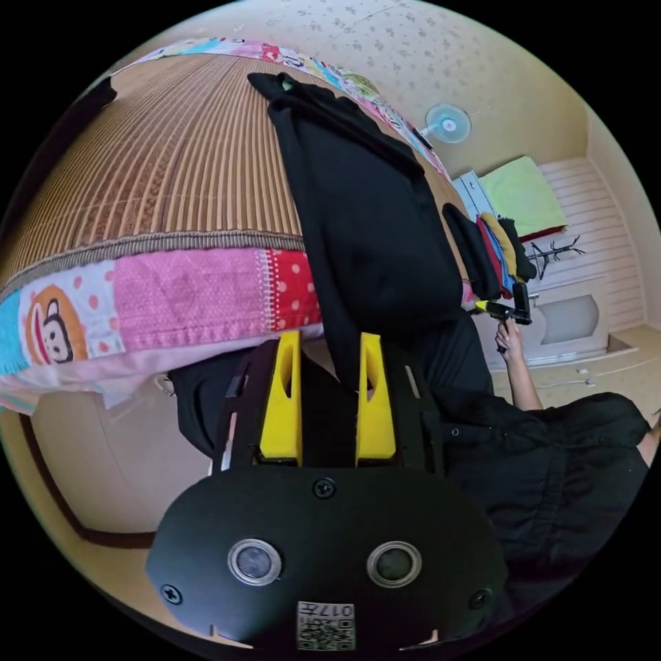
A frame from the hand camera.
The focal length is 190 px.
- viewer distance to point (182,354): 0.12 metres.
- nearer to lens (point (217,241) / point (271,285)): Point (217,241).
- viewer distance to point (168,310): 0.11 metres.
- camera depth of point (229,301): 0.13 metres.
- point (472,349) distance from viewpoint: 0.43 metres.
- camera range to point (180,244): 0.11 metres.
